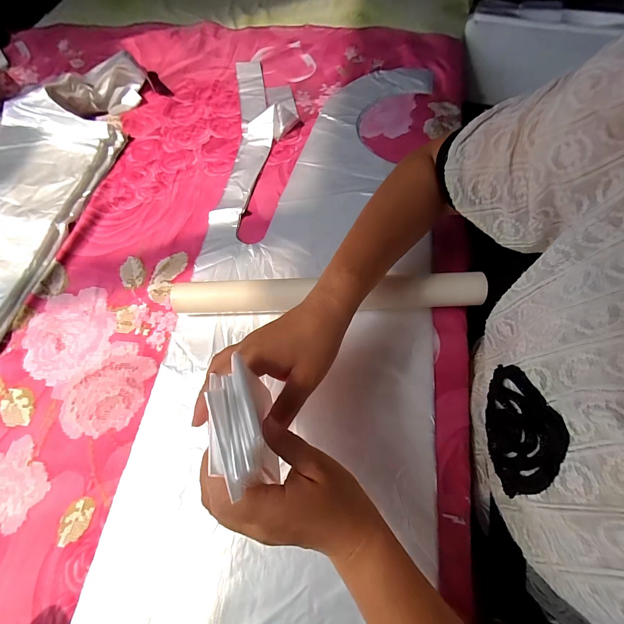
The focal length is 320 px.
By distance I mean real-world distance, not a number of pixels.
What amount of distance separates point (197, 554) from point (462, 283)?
0.382 metres

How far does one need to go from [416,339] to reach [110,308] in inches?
15.17

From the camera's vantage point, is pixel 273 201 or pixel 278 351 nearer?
pixel 278 351

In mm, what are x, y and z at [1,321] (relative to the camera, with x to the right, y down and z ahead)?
(-387, 12, 396)

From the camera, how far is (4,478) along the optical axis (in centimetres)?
32.8

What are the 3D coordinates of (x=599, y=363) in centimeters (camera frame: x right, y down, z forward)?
(19.2, 3.5, 21.2)

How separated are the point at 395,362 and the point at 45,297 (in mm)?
457

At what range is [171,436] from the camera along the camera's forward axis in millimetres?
340

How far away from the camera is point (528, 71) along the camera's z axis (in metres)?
0.608

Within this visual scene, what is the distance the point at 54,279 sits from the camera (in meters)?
0.426

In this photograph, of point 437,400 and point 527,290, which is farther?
point 437,400

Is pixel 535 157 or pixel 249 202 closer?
pixel 535 157

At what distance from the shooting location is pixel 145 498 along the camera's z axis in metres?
0.317

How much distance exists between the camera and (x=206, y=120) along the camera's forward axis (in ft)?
1.799

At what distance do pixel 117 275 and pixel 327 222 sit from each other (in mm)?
296

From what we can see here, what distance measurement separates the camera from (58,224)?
1.485 feet

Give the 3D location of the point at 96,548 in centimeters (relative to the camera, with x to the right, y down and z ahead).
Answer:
(-20.3, 22.4, 30.1)

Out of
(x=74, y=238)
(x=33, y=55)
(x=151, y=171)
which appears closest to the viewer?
(x=74, y=238)

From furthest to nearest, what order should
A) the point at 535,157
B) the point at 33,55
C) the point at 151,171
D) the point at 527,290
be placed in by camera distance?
the point at 33,55 > the point at 151,171 > the point at 527,290 > the point at 535,157

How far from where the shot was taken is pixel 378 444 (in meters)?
0.327

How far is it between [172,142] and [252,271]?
0.296 meters

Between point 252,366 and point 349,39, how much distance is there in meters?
0.681

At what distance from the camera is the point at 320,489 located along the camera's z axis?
211 millimetres
